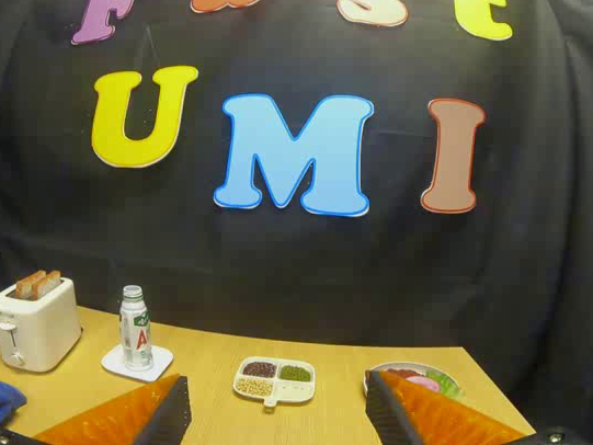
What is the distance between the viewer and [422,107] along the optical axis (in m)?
0.783

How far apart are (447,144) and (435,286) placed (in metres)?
0.392

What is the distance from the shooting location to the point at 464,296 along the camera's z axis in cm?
81.3

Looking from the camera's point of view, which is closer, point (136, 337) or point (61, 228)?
point (136, 337)

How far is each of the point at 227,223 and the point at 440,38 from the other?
77.5 cm

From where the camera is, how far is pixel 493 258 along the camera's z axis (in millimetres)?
795

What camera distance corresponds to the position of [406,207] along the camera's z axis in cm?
80.8

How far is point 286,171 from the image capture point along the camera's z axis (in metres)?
0.821

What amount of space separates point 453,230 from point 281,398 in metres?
0.573

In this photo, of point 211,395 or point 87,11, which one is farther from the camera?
point 87,11

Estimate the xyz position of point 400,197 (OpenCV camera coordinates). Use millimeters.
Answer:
(241, -66, 806)

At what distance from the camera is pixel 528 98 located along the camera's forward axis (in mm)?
750

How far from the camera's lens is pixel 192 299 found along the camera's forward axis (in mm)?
875

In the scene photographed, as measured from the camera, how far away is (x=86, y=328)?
30.56 inches

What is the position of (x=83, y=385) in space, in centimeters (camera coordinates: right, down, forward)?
(-40.2, 35.4, 53.0)

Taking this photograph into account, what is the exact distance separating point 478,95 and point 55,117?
3.937ft

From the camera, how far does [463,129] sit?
0.778 meters

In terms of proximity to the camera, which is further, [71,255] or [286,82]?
[71,255]

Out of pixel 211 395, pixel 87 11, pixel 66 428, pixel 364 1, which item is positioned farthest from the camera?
pixel 87 11

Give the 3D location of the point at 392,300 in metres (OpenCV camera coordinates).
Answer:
(0.236, 0.215, 0.831)

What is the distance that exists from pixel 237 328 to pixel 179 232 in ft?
1.035

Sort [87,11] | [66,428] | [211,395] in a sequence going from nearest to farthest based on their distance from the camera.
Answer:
[66,428] → [211,395] → [87,11]

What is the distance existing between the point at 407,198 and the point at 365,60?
0.399 metres
